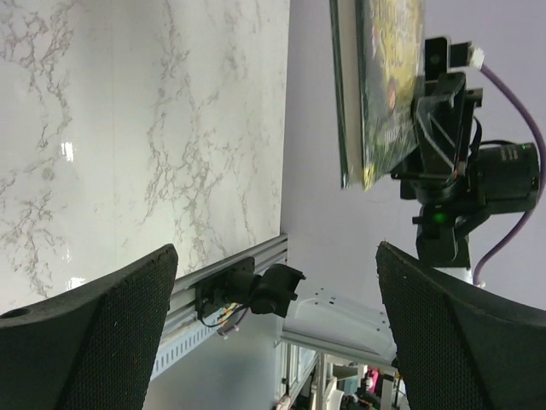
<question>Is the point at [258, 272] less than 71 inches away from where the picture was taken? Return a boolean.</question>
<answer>true</answer>
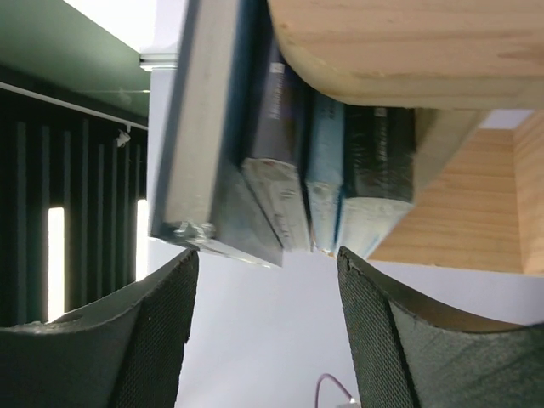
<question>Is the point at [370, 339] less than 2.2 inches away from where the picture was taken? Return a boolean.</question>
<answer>false</answer>
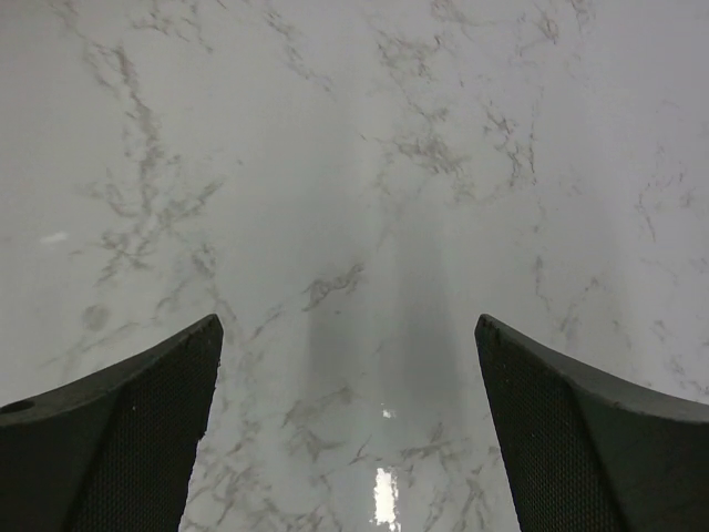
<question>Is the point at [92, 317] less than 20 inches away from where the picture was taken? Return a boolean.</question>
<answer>true</answer>
